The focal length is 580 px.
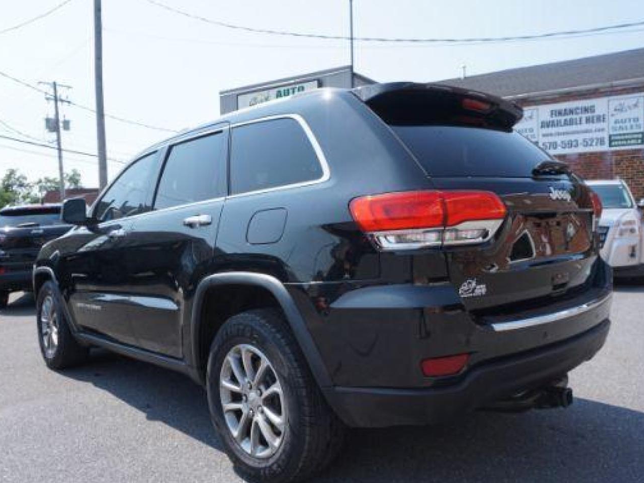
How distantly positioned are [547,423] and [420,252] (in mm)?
1833

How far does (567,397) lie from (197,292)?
6.07ft

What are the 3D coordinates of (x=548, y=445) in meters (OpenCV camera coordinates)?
(1.19, 1.07, 3.07)

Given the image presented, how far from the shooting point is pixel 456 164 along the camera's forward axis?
252cm

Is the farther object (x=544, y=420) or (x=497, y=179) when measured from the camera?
(x=544, y=420)

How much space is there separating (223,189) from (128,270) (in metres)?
1.04

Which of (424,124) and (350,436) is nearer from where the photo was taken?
(424,124)

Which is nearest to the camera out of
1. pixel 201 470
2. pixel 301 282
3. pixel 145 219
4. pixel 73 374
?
pixel 301 282

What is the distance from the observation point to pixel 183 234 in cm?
320

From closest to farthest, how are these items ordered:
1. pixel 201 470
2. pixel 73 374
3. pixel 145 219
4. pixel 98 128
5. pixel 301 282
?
pixel 301 282
pixel 201 470
pixel 145 219
pixel 73 374
pixel 98 128

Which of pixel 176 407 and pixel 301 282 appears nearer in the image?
pixel 301 282

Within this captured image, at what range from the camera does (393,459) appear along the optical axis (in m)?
2.95

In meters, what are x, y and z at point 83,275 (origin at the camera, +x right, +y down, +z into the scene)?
(-1.78, 0.26, 4.32)

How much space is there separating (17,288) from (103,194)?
205 inches

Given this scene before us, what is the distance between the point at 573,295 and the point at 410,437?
1168 millimetres

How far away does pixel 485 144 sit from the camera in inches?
112

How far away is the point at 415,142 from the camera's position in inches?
99.4

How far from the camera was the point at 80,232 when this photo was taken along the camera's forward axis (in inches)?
176

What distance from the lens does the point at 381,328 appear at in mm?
2175

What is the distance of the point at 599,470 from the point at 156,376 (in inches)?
131

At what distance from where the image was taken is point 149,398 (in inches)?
163

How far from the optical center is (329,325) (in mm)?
2313

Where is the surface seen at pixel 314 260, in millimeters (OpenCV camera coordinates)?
(-29, 79, 2380)
